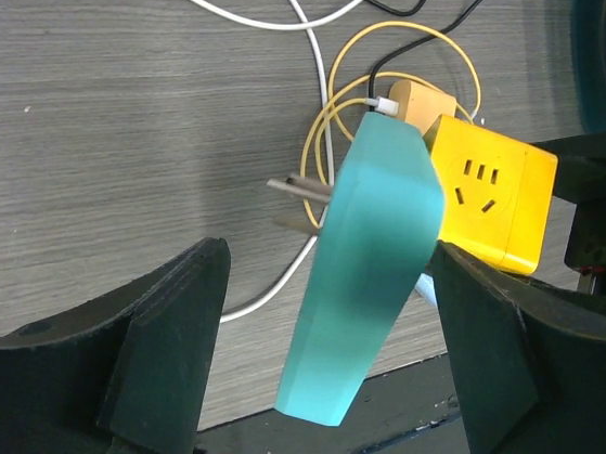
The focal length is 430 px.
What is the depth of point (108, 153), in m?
0.248
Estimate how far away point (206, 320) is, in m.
0.124
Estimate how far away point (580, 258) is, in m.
0.226
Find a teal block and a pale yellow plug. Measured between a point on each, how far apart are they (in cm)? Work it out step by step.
Teal block: at (385, 212), depth ~ 12.3 cm
Pale yellow plug: at (423, 104), depth ~ 29.3 cm
Offset in the image plane ~ 8.1 cm
Depth offset = 29.3 - 12.3 = 17.0 cm
Total distance = sqrt(offset in the image plane**2 + depth offset**2) = sqrt(8.1**2 + 17.0**2) = 18.8 cm
